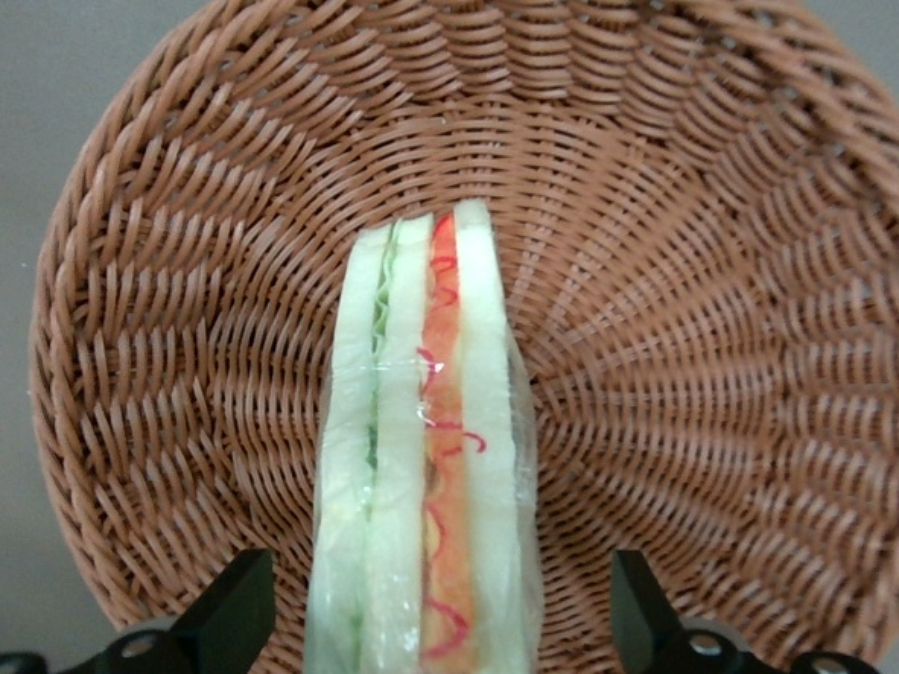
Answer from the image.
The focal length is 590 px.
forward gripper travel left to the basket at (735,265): 0.060 m.
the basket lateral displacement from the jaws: Right 0.100 m.
